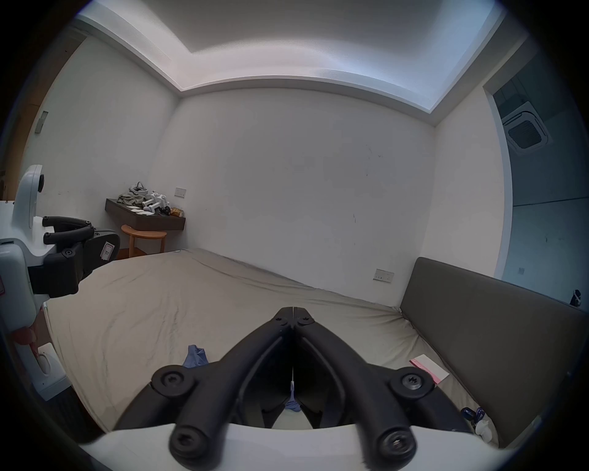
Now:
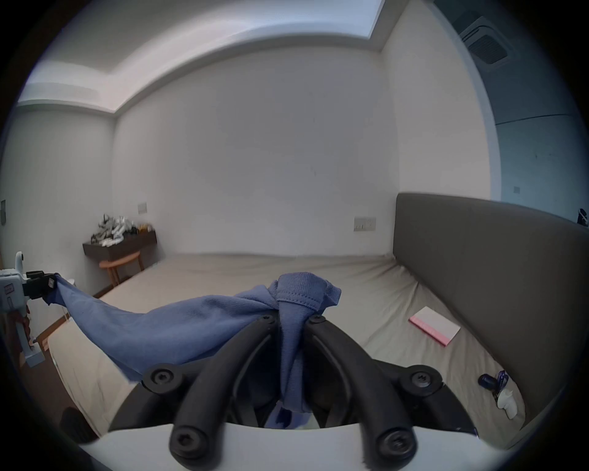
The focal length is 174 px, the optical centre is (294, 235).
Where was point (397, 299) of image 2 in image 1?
[401, 344]
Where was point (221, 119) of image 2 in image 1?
[286, 143]
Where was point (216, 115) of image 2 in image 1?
[282, 138]
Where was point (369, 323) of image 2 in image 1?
[378, 357]
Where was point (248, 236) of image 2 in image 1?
[278, 257]
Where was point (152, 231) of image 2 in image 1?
[183, 218]
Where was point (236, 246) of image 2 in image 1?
[263, 263]
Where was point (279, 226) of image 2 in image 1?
[310, 257]
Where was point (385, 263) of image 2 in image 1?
[393, 314]
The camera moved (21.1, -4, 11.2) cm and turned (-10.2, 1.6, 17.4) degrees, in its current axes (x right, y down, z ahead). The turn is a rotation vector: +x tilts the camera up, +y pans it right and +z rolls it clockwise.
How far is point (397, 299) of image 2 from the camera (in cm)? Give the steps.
In image 1: (401, 344)
Lens distortion: too large to triangulate
Estimated depth ≈ 72.1 cm
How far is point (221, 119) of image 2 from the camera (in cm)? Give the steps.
In image 1: (286, 143)
Lens distortion: too large to triangulate
Estimated depth ≈ 114.0 cm
